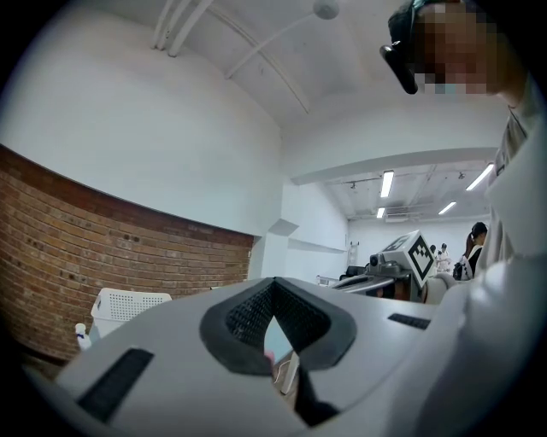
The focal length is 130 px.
Of the spot at column 304, row 190 and the spot at column 282, row 207, which has the smaller depth?
the spot at column 282, row 207
distance camera the spot at column 217, row 134
1.00 metres
Please tell me the depth of the spot at column 208, row 262 as seen from the camera.
1.02 metres
Guess how far the spot at column 377, row 137 is from the lens.
0.93 metres
Is the spot at column 277, row 236 at less than 3 metres from the camera? Reply YES or NO.
YES
Please tell me the depth of the spot at column 300, row 107 as seen from the camera.
1.47 metres
